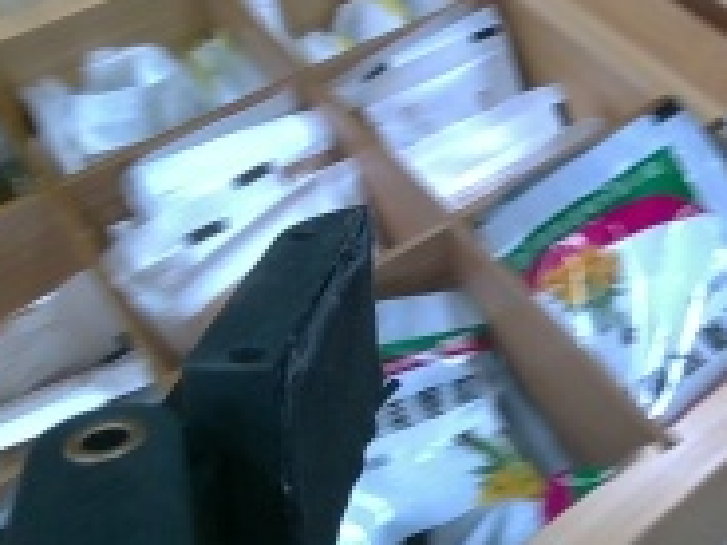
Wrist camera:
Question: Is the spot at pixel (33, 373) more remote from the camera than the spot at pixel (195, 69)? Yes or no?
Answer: no

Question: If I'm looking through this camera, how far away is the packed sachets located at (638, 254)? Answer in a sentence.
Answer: That's 20.4 centimeters.

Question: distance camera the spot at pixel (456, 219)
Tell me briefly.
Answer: Somewhere near 19.6 centimeters.

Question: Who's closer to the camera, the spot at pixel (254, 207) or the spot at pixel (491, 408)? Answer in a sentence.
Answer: The spot at pixel (491, 408) is closer.

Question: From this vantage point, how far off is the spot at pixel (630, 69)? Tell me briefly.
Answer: Somewhere near 22.3 centimeters.

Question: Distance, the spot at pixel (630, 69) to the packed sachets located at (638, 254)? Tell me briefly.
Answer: Somewhere around 5.5 centimeters.

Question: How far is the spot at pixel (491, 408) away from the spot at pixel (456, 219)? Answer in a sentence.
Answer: I'd say 4.4 centimeters.

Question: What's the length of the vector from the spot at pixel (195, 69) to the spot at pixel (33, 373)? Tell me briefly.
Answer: 10.3 centimeters

